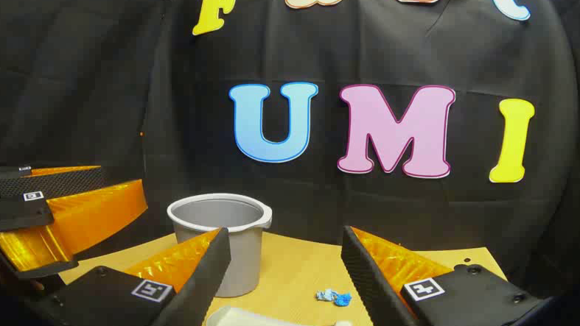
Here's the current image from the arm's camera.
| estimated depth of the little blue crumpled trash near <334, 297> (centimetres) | 48.9 |
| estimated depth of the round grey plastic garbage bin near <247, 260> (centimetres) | 44.7 |
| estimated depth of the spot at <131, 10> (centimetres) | 73.1 |
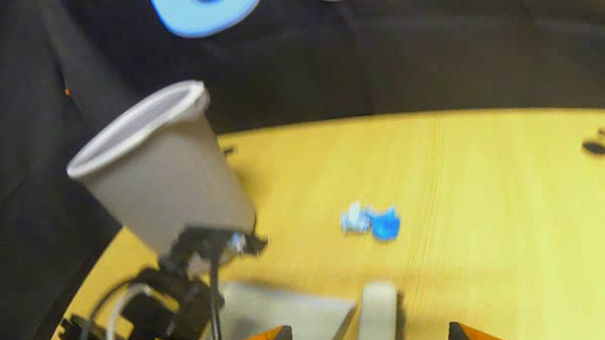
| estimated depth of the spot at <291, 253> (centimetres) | 44.0 |
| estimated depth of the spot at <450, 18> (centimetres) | 48.0 |
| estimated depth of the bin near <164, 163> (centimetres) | 37.0 |
